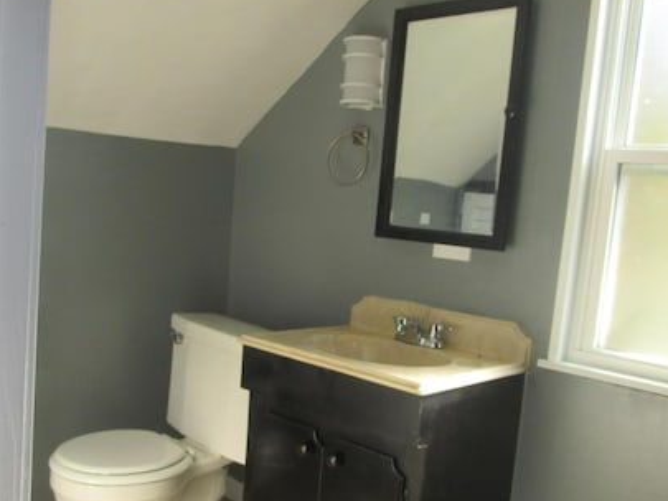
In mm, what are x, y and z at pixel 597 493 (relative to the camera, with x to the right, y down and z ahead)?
(727, 671, 2114)

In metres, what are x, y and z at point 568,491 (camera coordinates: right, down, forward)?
(0.66, 0.68, 2.17)

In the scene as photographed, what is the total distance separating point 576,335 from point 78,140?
5.85 ft

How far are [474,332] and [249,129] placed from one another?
1310 mm

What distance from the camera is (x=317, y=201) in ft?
9.41

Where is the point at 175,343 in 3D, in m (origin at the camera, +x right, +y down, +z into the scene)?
(-0.59, 0.35, 2.86)

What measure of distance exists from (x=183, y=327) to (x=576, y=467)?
1.44m

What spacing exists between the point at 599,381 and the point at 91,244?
1.78 meters

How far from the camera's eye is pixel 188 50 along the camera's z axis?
8.66 ft

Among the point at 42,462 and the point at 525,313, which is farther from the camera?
the point at 42,462

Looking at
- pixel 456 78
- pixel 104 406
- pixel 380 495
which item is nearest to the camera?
pixel 380 495

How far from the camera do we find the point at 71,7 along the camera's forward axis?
7.49 ft

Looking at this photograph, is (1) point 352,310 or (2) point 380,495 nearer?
(2) point 380,495

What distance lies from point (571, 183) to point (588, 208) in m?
0.08

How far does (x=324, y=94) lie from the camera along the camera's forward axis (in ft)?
9.36

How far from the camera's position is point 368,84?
2.59 metres

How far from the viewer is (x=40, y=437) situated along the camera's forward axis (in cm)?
270

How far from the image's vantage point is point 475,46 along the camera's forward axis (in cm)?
235

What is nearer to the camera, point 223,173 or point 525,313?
point 525,313

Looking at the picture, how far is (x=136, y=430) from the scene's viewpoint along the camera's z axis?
8.72ft

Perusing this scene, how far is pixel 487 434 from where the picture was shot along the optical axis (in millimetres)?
2144

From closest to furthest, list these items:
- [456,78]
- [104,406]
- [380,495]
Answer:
[380,495] → [456,78] → [104,406]

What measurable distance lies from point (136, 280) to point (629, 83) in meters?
1.83
